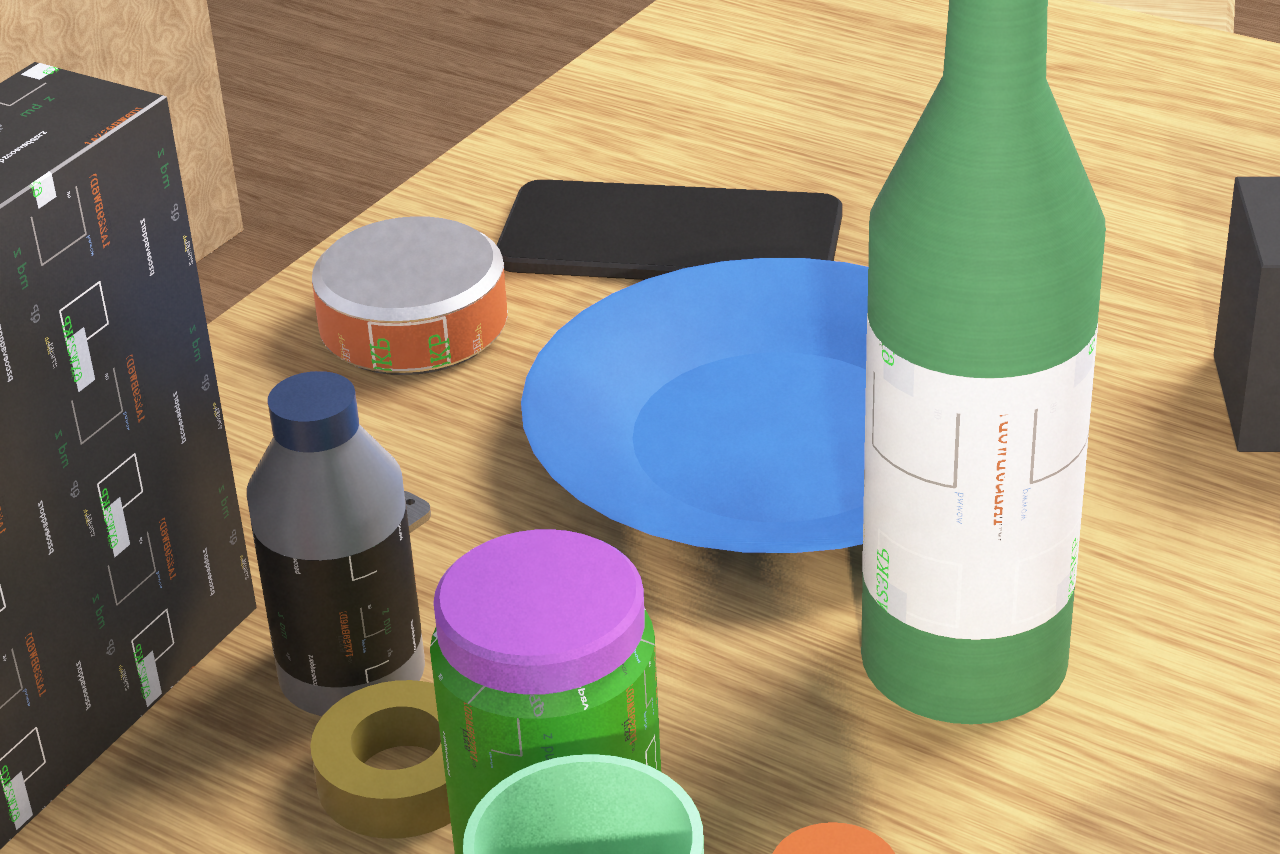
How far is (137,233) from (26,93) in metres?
0.059

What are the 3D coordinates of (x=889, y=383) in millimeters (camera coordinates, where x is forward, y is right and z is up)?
(782, 82, 14)

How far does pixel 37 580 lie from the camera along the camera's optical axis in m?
0.793

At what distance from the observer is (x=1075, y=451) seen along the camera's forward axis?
0.795 metres

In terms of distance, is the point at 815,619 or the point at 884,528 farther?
the point at 815,619

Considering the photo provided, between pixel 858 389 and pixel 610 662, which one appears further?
pixel 858 389

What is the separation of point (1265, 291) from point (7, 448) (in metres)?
0.479

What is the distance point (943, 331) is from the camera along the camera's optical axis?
0.753 meters

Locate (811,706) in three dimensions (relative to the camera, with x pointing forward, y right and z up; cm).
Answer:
(85.7, 6.2, -10.1)

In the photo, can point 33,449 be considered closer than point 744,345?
Yes

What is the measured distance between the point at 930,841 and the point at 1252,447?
26.2cm

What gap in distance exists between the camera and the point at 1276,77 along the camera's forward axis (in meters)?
1.231

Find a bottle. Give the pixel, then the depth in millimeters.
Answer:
[332,547], 817 millimeters

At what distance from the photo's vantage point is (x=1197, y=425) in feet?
3.237

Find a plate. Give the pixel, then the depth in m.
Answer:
(714, 405), 1.005 m

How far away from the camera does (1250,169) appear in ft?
3.791

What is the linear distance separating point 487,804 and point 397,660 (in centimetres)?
20.0

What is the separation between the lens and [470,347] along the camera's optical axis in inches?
40.94

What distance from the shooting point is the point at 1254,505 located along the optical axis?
942 mm
